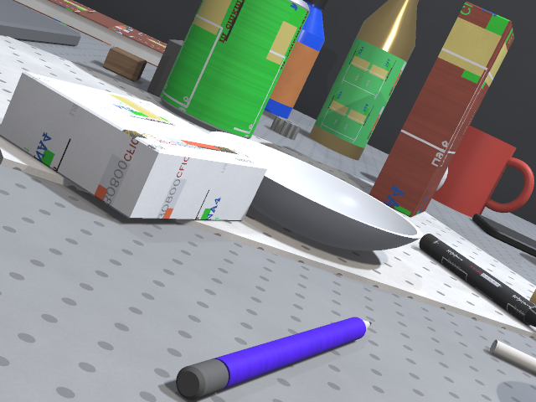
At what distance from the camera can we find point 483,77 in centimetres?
63.4

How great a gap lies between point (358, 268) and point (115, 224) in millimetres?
139

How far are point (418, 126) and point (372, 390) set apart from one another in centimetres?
41.5

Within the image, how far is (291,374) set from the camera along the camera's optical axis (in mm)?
239

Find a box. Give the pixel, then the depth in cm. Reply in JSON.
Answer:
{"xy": [130, 152], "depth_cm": 30.2}

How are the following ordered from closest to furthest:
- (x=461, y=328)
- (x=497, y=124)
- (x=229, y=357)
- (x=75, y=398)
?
(x=75, y=398), (x=229, y=357), (x=461, y=328), (x=497, y=124)

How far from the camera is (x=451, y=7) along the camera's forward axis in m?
1.19

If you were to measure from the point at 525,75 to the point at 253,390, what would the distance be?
41.98 inches

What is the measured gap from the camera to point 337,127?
2.969 ft

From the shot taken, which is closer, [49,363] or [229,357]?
[49,363]

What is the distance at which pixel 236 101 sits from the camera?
0.60m

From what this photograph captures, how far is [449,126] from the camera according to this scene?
640 millimetres

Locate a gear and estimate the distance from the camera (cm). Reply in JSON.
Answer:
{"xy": [285, 127], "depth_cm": 81.7}

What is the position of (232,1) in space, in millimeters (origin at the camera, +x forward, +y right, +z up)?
(586, -24, 137)

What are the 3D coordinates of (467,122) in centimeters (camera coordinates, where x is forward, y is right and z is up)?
(69.2, 16.2, 6.4)

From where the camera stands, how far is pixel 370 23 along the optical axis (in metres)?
0.90

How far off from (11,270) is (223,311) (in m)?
0.07

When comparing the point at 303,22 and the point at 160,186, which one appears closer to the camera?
the point at 160,186

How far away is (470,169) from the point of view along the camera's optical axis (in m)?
0.89
